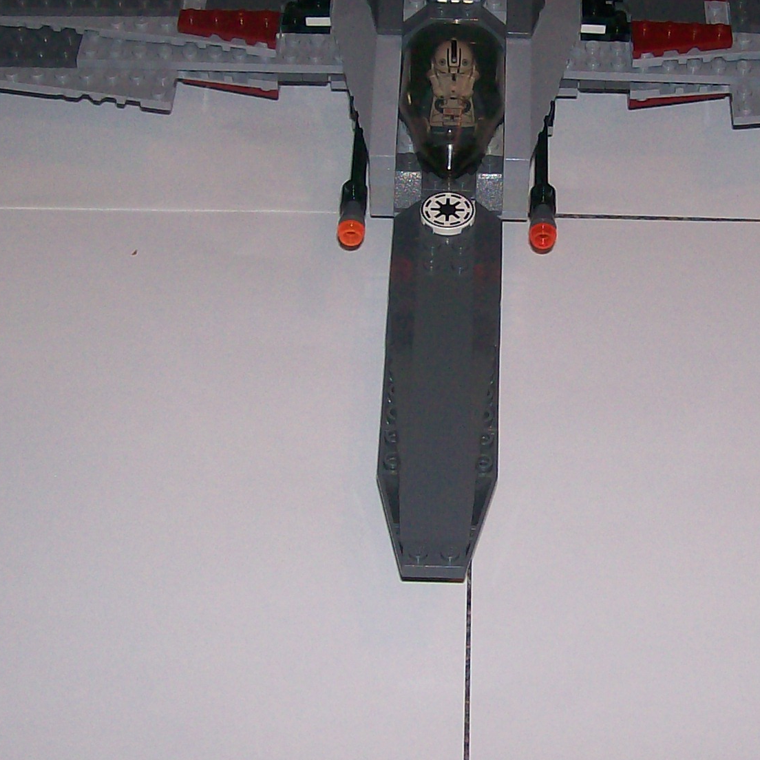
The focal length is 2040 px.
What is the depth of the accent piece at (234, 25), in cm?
65.0
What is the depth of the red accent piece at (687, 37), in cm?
65.1
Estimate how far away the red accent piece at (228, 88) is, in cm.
65.9
